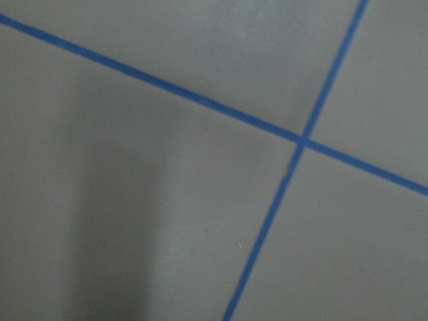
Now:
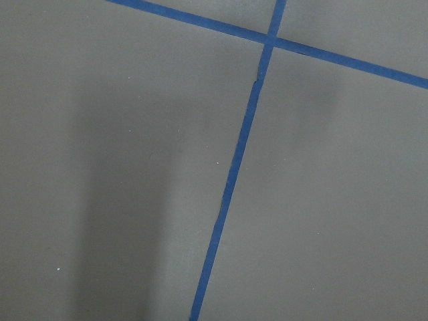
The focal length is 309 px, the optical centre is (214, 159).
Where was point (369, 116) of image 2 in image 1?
[383, 217]
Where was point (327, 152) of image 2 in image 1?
[342, 246]
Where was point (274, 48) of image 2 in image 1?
[305, 148]
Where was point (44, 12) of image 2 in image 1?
[95, 89]
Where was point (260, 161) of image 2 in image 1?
[281, 249]
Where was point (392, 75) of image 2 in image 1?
[407, 184]
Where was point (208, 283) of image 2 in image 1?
out of view
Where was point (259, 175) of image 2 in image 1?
[278, 261]
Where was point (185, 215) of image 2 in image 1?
[205, 293]
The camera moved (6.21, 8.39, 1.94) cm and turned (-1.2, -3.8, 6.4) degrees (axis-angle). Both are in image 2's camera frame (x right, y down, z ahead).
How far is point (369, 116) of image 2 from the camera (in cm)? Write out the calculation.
Match in image 1: (383, 217)
Lens distortion: small
With the camera's turn undone = (383, 217) rotated by (1.2, 3.8, -6.4) degrees = (415, 191)
Parallax in y = 191 - 116 = 75 px
Pixels from centre = 191 - 159 = 32 px
Depth = (focal length * move down - pixels from centre * move ahead) / parallax = (309 * 8.39 - 32 * 1.94) / 75 = (2592.51 - 62.08) / 75 = 2530.43 / 75 = 33.7 cm
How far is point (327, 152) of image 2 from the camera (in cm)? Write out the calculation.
Match in image 1: (342, 246)
Lens distortion: small
With the camera's turn undone = (342, 246) rotated by (1.2, 3.8, -6.4) degrees = (375, 225)
Parallax in y = 225 - 152 = 73 px
Pixels from centre = 225 - 159 = 66 px
Depth = (focal length * move down - pixels from centre * move ahead) / parallax = (309 * 8.39 - 66 * 1.94) / 73 = (2592.51 - 128.04) / 73 = 2464.47 / 73 = 33.8 cm
